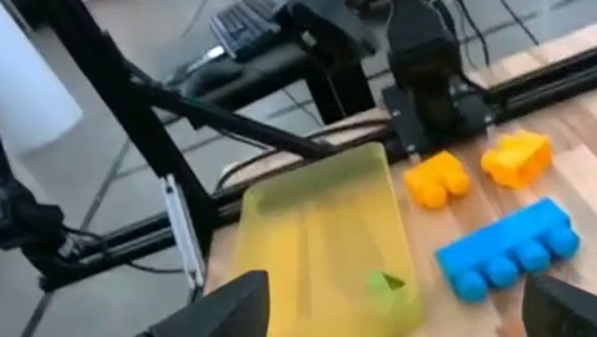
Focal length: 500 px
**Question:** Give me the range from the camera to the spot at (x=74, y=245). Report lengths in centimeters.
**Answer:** 80.1

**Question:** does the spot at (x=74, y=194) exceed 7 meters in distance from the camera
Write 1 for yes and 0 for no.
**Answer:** 0

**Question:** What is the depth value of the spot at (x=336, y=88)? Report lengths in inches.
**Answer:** 43.0

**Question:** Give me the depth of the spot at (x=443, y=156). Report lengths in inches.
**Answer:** 23.6

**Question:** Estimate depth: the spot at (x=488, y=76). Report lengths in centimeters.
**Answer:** 75.7

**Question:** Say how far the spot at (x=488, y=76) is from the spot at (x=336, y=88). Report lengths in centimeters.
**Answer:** 39.6

